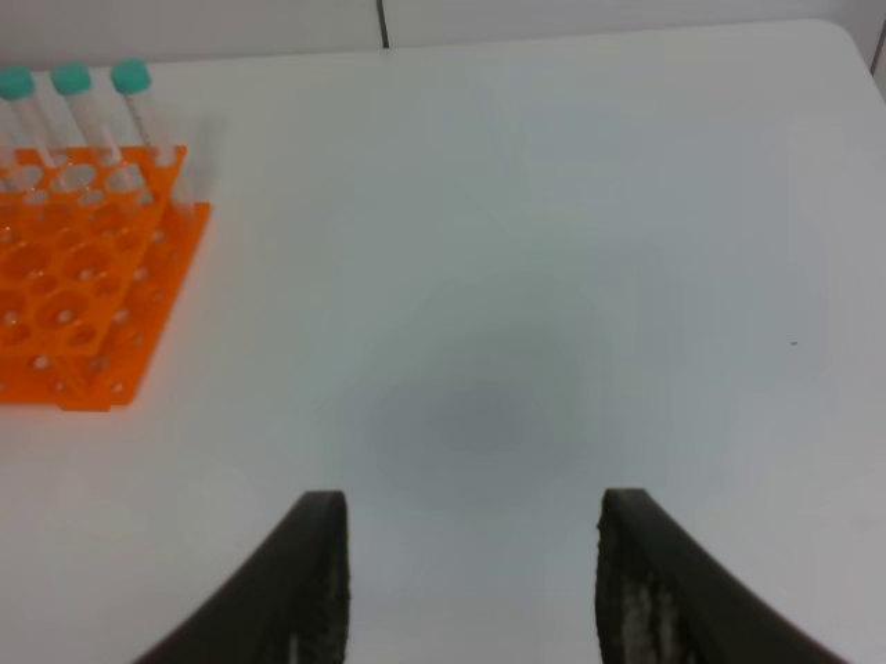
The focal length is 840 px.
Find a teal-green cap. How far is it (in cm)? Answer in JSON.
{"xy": [130, 76], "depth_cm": 46.9}
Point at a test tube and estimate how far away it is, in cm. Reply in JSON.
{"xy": [72, 82], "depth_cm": 47.3}
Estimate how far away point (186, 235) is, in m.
0.538
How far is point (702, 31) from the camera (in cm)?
66.7
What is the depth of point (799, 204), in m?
0.536
